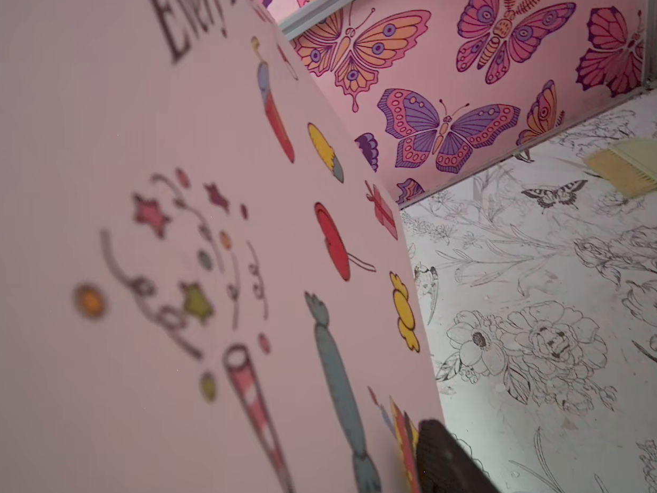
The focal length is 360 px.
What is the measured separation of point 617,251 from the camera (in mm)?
508

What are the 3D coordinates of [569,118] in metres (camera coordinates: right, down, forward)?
(0.505, -0.253, 0.792)

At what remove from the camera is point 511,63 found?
708 mm

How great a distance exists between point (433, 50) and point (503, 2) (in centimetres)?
13.2

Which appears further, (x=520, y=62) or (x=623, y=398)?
(x=520, y=62)

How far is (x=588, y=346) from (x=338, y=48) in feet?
1.87

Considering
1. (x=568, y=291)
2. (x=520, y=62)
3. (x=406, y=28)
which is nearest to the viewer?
(x=568, y=291)

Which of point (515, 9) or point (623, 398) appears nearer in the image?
point (623, 398)

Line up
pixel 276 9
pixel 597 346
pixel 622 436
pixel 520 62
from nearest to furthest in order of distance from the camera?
pixel 622 436
pixel 597 346
pixel 276 9
pixel 520 62

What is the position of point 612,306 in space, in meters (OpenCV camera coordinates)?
(0.344, 0.068, 0.465)

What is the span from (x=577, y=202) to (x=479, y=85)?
282 mm

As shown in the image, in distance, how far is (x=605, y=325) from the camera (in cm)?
45.4

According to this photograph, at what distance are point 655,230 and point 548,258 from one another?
0.13 m

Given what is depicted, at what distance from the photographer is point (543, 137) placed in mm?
765

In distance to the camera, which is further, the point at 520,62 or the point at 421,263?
the point at 520,62

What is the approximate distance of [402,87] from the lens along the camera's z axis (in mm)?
706

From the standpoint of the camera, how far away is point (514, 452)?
0.41m

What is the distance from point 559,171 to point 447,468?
70.0 centimetres

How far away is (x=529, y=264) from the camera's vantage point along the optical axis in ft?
1.80

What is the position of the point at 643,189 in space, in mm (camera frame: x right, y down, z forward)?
(452, -77, 549)

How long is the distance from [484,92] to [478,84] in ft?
0.08

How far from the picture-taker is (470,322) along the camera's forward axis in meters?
0.53

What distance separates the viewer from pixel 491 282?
55.7 centimetres
